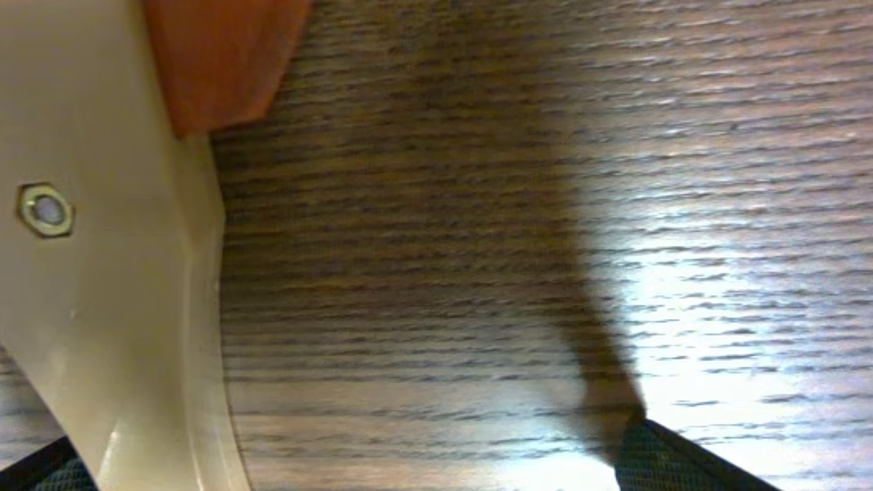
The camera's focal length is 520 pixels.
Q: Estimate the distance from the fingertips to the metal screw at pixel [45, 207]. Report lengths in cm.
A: roughly 6.5cm
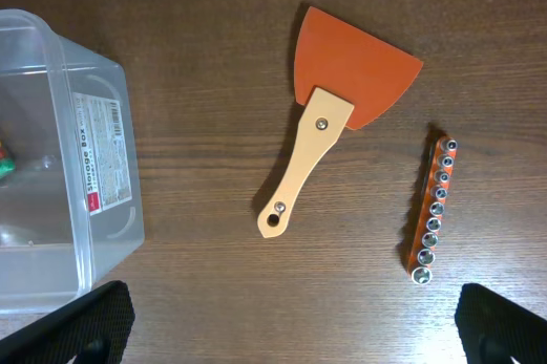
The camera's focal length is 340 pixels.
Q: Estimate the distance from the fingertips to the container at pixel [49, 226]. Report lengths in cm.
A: roughly 31.9cm
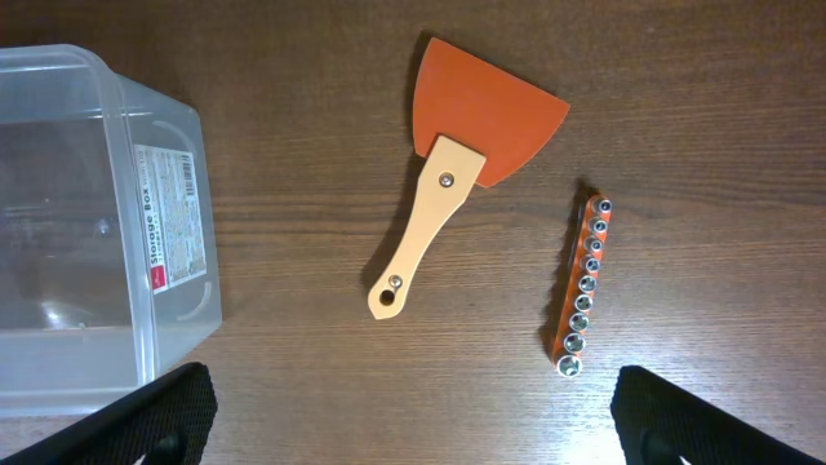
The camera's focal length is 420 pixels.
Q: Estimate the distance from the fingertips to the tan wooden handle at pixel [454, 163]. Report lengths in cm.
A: roughly 19.6cm
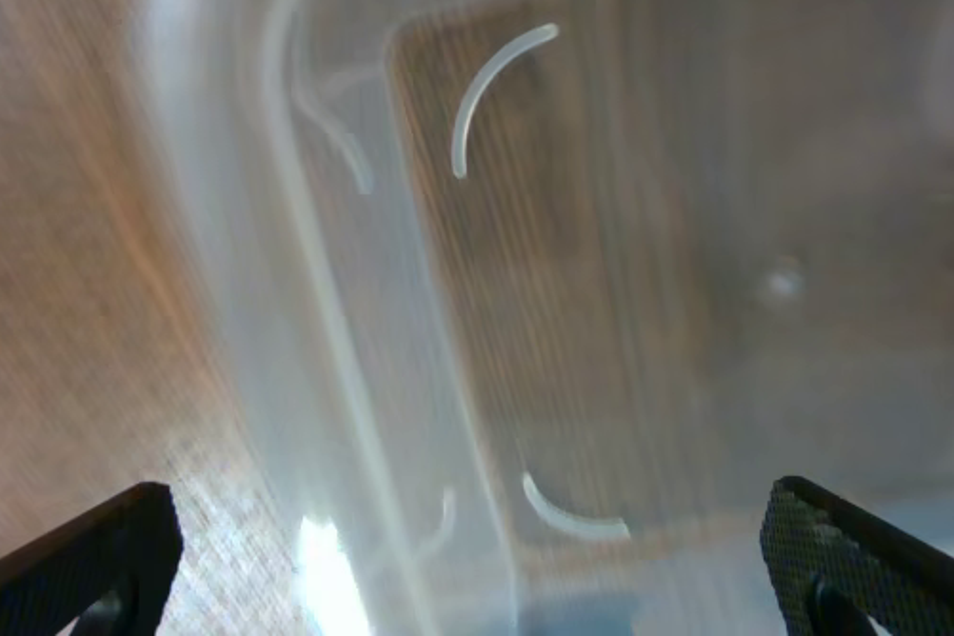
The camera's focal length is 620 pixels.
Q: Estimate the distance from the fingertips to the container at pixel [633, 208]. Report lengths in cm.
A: roughly 9.1cm
